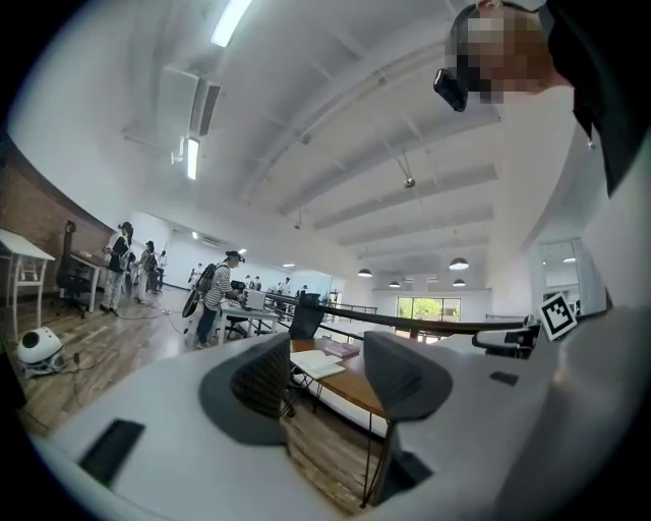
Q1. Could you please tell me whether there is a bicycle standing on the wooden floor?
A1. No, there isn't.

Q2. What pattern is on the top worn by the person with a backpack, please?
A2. Stripes

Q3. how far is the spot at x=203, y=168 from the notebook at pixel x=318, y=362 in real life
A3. 14.1 feet

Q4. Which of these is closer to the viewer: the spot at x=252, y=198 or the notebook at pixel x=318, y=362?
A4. the notebook at pixel x=318, y=362

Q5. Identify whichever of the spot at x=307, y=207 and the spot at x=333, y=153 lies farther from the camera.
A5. the spot at x=307, y=207

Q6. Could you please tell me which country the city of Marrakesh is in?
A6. Marrakesh is in Morocco.

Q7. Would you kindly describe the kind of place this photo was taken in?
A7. A large indoor room with white walls

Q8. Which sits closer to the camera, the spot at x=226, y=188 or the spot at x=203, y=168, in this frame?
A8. the spot at x=203, y=168

